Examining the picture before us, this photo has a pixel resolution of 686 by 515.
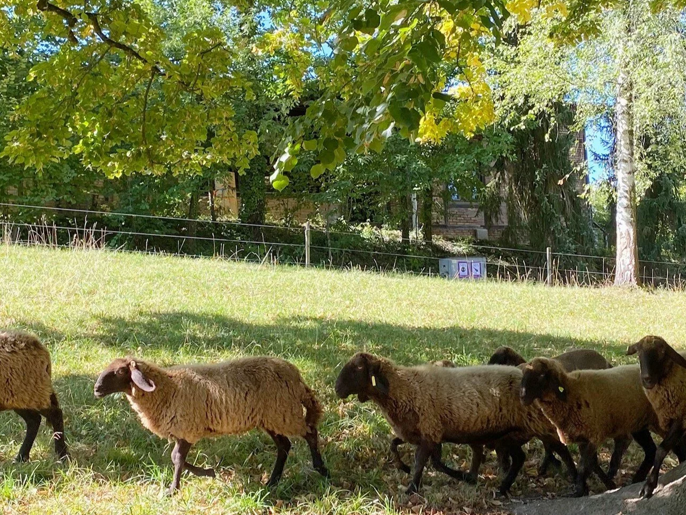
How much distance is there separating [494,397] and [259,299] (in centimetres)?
802

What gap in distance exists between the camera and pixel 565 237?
31.8 metres

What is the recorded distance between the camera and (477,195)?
32067mm

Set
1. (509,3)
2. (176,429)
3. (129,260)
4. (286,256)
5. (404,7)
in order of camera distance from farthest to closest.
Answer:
(286,256)
(129,260)
(509,3)
(176,429)
(404,7)

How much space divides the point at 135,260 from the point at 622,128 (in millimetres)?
13586

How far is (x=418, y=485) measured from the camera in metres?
7.19

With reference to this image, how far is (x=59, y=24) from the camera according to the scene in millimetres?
9647

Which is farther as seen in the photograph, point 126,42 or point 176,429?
point 126,42

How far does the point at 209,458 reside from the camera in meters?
7.23

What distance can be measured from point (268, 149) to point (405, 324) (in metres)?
12.7

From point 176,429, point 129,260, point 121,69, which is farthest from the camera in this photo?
point 129,260

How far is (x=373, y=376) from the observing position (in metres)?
7.26

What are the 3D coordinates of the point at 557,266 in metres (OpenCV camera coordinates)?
(6.87, 0.26, 27.64)

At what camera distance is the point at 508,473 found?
7.40m

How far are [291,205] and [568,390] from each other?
81.3 ft

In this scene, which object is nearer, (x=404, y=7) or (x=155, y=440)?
(x=404, y=7)

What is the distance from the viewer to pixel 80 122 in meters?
9.80

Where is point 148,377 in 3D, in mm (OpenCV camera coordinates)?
(-1566, 966, 6528)

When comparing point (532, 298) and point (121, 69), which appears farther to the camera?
point (532, 298)

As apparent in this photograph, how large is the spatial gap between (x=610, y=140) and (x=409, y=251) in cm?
765

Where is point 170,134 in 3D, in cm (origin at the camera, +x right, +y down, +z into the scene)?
(-224, -160, 1039)

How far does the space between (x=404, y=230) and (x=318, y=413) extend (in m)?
23.6

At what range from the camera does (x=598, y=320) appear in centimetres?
1646
